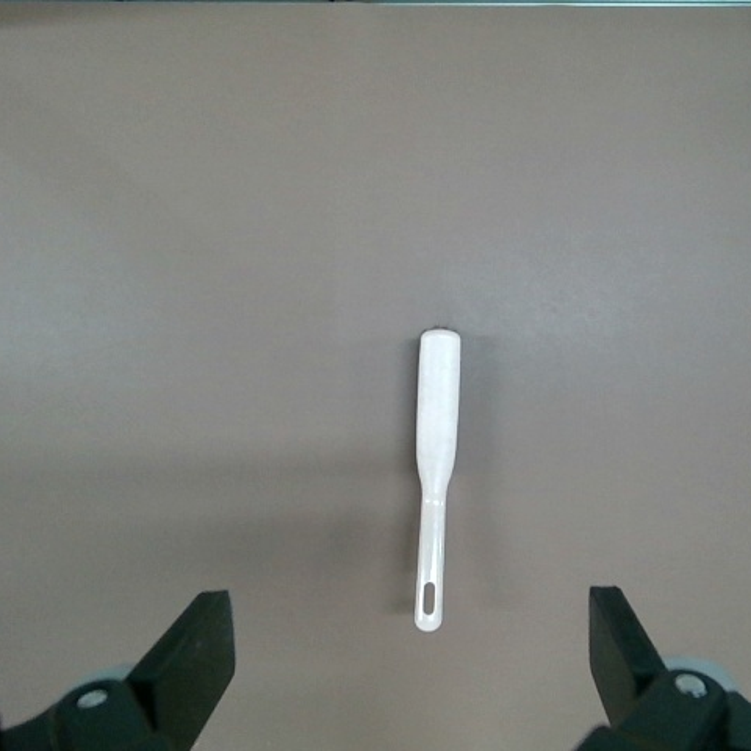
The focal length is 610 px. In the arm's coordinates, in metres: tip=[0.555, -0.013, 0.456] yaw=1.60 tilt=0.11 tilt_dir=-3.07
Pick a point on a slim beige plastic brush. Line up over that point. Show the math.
Slim beige plastic brush: at (434, 470)
Going straight down, the gripper lands at: (439, 439)
Gap right in the picture ≈ -0.005 m
Gap up in the picture ≈ -0.029 m
Picture right, in the arm's axes = (cos(yaw), sin(yaw)) = (cos(1.60), sin(1.60)) = (-0.029, 1.000)
Picture up, in the arm's axes = (-sin(yaw), cos(yaw)) = (-1.000, -0.029)
Move = gap right × picture right + gap up × picture up = -0.005 × (-0.029, 1.000) + (-0.029) × (-1.000, -0.029) = (0.029, -0.004) m
New position = tip + move = (0.555, -0.013) + (0.029, -0.004) = (0.584, -0.017) m
Distance to move = √(0.029² + (-0.004)²) = 0.029 m
Lined up already (within 0.02 m)? 0.029 ≥ 0.02, so no
